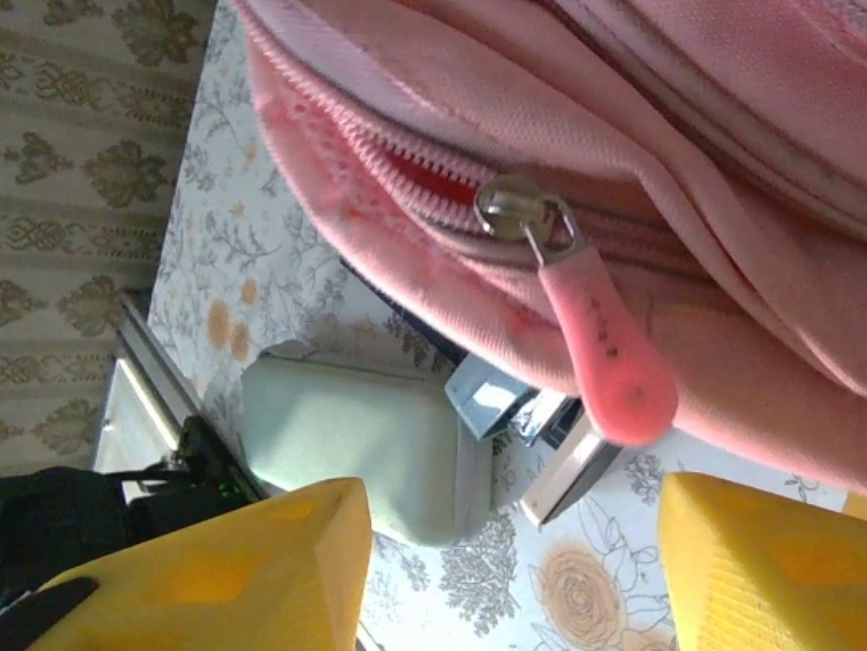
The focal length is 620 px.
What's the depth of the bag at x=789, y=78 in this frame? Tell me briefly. The depth at the bag at x=789, y=78 is 4.0 in.
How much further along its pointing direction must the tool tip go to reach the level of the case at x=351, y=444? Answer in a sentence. To be level with the case at x=351, y=444, the gripper must still advance 6.1 in.
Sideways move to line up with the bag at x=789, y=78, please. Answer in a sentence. To line the gripper up with the bag at x=789, y=78, it needs to move 1.8 in right.
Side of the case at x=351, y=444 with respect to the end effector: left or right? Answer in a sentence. Horizontally, the case at x=351, y=444 is offset from the gripper to the left.
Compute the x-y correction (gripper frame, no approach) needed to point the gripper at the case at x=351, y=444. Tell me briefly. The gripper should go 2.8 in left and 4.8 in down.
